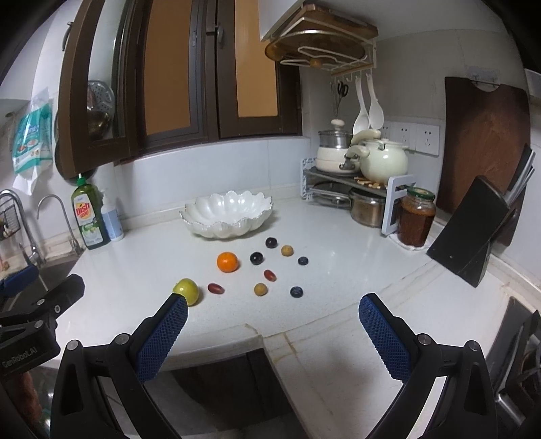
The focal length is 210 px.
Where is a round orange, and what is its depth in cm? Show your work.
Location: (228, 262)
Opposite edges: (216, 262), (238, 262)
Span in the image = 238 - 216 = 22 px
Actual span ~ 4.6 cm
Distance = focal length * actual span / span in the image = 210 * 4.6 / 22 = 43.9 cm
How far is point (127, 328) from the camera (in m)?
0.275
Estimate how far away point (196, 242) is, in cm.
55.2
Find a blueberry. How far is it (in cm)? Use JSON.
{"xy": [296, 291], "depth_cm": 35.2}
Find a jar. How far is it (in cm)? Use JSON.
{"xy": [418, 212], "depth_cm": 42.2}
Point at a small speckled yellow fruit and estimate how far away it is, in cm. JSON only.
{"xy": [186, 287], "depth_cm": 32.7}
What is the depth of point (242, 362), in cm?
28.1
